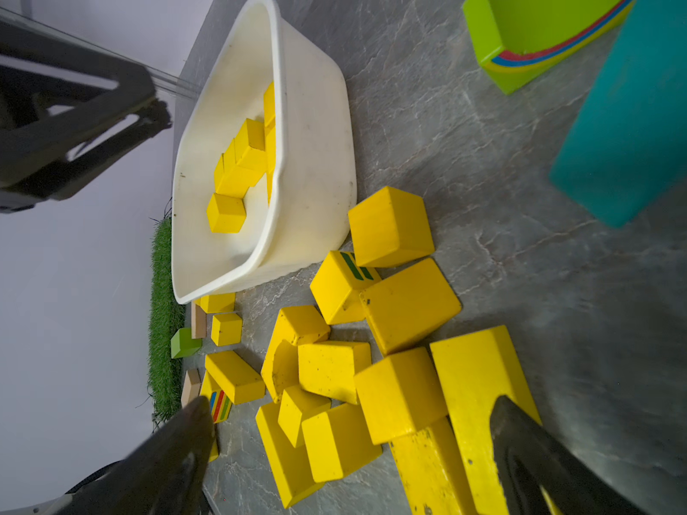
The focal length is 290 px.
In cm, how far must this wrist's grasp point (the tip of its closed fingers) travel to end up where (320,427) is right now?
8.0

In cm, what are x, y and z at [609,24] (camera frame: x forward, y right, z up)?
(9.4, 9.0, 7.4)

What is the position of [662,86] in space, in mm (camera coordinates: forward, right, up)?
(69, 78, 39)

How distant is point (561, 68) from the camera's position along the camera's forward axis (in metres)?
0.108

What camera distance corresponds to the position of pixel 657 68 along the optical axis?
68 mm

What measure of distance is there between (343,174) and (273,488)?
26.3cm

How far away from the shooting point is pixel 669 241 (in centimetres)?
8.6

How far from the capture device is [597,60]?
10.1 cm

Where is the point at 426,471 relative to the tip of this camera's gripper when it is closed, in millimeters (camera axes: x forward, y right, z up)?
(34, 35, -40)

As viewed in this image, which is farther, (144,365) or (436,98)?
(144,365)

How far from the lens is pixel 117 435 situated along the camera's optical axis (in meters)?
0.648

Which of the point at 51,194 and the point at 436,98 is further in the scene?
the point at 51,194

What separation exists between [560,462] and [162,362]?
609 mm

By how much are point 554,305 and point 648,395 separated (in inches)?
1.32

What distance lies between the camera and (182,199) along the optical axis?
324 millimetres

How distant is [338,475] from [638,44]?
0.191m

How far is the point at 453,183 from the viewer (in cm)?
14.1

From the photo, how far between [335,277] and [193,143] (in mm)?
241

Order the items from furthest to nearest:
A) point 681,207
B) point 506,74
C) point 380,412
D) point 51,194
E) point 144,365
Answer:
point 144,365
point 51,194
point 380,412
point 506,74
point 681,207

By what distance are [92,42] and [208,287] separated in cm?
74.3

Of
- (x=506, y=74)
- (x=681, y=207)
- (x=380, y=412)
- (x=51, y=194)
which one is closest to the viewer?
(x=681, y=207)

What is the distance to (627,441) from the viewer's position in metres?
0.093

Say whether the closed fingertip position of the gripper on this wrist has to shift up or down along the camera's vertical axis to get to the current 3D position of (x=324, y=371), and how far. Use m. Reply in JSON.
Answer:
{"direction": "down", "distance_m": 0.019}

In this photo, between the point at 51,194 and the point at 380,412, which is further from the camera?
the point at 51,194

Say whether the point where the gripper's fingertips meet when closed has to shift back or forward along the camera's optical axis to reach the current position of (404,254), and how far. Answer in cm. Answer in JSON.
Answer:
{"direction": "forward", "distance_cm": 4.1}

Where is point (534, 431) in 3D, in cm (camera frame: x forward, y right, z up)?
(8.0, 5.3, -4.5)

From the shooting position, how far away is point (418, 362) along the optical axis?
139mm
